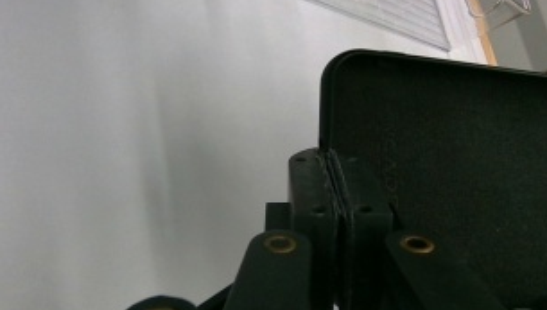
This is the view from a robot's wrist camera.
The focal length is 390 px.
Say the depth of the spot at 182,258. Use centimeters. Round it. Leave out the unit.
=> 16
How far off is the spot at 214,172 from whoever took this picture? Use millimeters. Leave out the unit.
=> 175
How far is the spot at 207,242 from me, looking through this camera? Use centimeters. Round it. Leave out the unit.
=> 16
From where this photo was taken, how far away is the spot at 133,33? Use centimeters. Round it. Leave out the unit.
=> 17
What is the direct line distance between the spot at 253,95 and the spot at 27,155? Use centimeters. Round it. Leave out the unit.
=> 10
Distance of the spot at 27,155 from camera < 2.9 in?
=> Nope.
